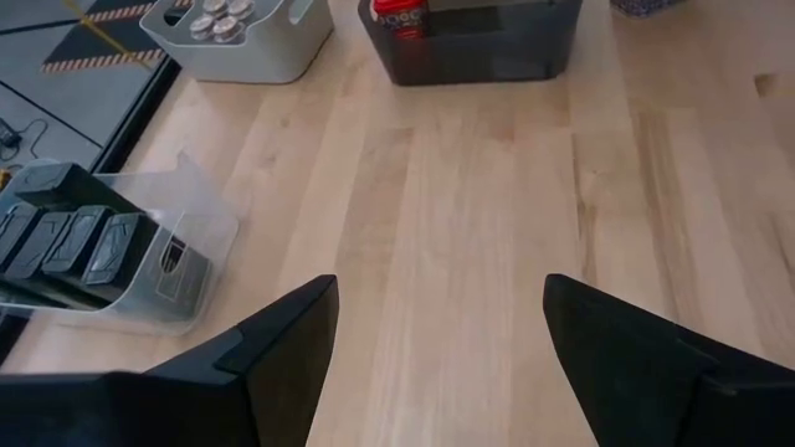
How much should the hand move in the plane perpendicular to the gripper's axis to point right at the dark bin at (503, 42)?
right: 8.1 cm / up: 8.9 cm
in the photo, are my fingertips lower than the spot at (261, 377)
no
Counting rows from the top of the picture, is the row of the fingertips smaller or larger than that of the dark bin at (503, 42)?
larger
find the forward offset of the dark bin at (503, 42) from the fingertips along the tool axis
approximately 29.9 cm
